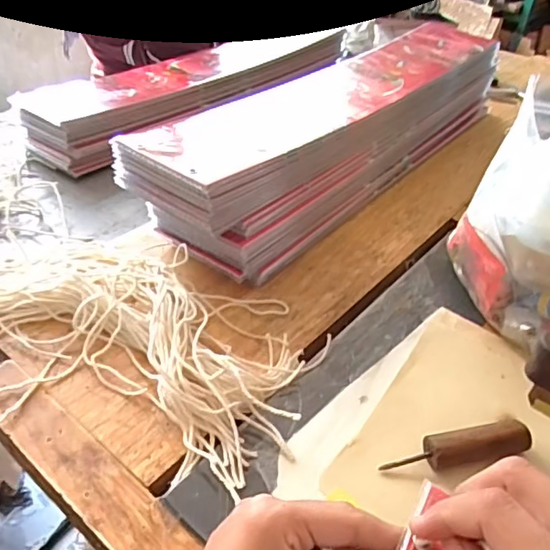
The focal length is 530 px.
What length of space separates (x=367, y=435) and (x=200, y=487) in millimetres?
112

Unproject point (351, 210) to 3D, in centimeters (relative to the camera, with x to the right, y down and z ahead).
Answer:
(8.0, -6.7, 56.0)

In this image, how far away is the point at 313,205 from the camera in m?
0.50

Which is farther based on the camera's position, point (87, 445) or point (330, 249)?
point (330, 249)

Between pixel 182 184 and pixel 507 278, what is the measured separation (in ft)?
0.82

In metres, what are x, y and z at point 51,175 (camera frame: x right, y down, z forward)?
(-0.261, -0.117, 0.621)

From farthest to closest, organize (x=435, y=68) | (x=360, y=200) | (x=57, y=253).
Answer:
1. (x=435, y=68)
2. (x=360, y=200)
3. (x=57, y=253)

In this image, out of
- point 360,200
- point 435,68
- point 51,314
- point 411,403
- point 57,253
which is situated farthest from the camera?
point 435,68

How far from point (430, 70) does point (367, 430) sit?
18.44 inches

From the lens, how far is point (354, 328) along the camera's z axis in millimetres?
430

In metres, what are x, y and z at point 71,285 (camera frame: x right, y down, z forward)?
(-0.159, 0.008, 0.416)

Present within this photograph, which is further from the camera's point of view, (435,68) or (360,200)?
(435,68)

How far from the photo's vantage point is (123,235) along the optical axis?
528mm

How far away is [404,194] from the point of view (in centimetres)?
61.0

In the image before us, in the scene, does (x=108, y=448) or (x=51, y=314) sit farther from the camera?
(x=51, y=314)

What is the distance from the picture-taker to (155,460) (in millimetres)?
330

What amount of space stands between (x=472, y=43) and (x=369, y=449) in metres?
0.62

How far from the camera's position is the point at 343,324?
1.425 feet

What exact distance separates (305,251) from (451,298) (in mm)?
138

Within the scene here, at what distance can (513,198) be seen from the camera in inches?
15.90

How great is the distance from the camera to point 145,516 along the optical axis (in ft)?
0.98

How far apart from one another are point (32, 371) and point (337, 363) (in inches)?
8.60

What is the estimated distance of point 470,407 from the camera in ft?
1.22
